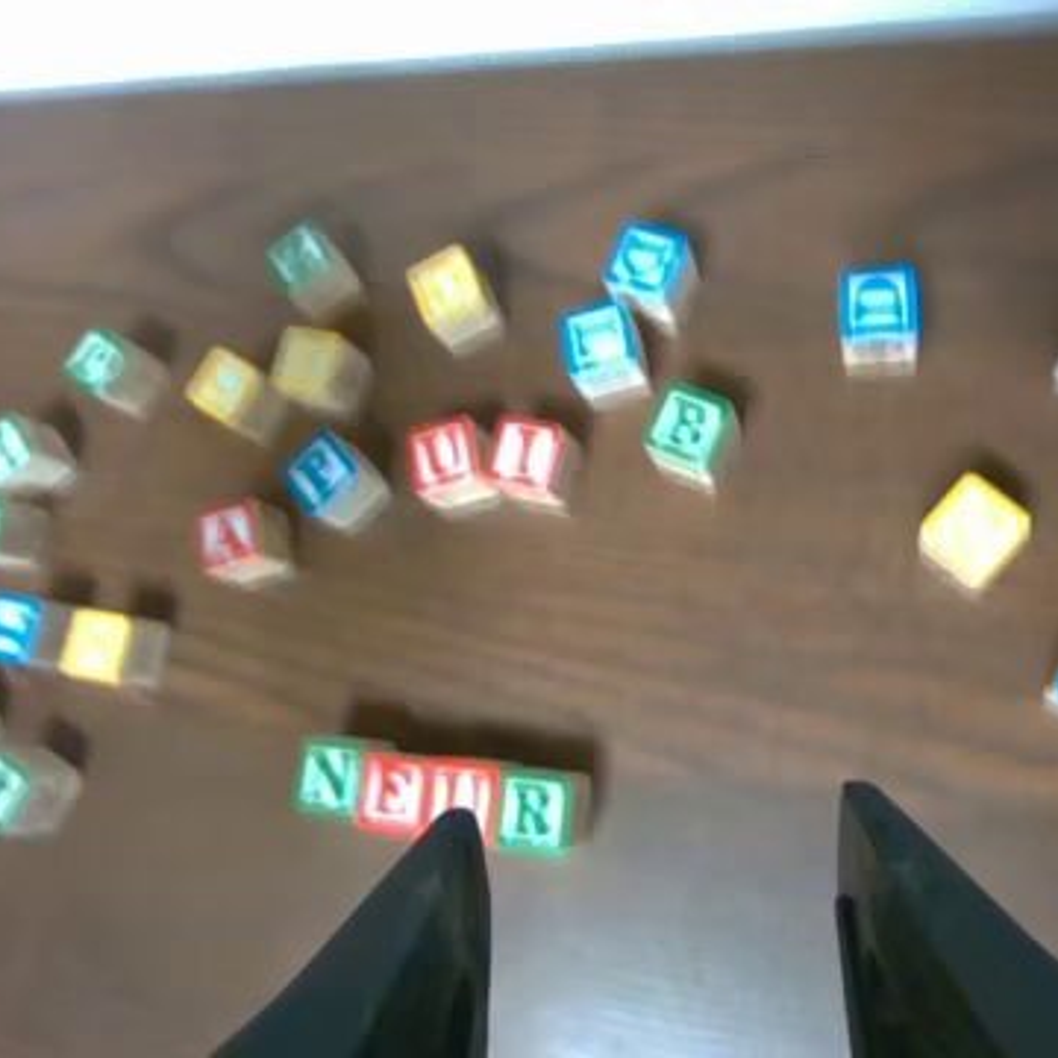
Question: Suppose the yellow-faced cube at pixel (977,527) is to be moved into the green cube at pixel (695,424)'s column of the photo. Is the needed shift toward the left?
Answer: yes

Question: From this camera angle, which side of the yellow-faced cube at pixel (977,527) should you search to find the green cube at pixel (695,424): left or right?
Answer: left

